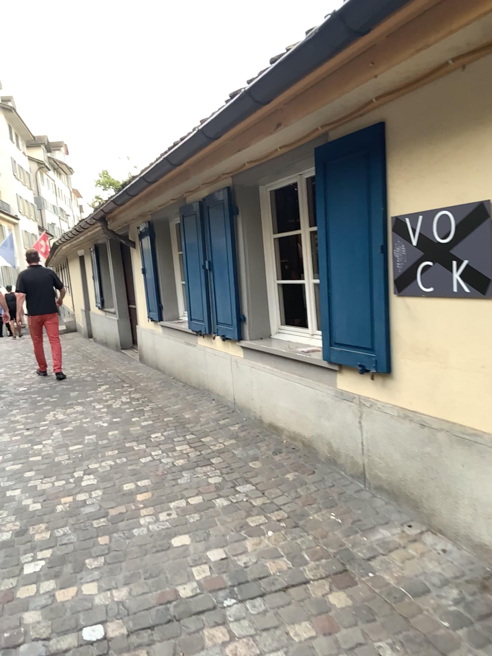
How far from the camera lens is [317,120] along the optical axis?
2.89 metres

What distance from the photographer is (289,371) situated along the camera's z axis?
385 cm

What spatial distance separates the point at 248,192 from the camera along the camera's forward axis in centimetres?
434

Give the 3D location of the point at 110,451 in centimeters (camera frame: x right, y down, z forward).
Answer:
(-103, 94, 411)

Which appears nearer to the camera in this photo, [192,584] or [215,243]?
[192,584]

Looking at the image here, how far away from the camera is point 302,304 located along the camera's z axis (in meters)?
4.54

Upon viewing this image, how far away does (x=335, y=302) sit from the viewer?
3131mm

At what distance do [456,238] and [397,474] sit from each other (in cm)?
126

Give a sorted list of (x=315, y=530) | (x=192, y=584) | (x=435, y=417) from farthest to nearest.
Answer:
(x=315, y=530) > (x=435, y=417) > (x=192, y=584)

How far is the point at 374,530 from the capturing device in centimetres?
267

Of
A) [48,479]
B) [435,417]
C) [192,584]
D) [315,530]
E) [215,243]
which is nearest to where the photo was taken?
[192,584]

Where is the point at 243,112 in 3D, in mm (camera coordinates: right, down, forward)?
(-20, -1190, 3055)

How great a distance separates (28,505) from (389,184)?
2.73 meters

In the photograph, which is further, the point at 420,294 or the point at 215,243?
the point at 215,243

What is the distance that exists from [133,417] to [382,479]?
268 cm

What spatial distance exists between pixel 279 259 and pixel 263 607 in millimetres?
2881

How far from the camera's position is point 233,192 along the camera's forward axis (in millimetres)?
4418

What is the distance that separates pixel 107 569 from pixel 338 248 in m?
2.01

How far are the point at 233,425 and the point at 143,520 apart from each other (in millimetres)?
1580

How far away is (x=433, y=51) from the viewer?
2.01 m

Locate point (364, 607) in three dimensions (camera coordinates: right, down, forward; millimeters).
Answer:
(458, 1102, 2146)

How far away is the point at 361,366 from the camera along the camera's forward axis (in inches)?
117

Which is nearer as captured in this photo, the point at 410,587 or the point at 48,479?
the point at 410,587
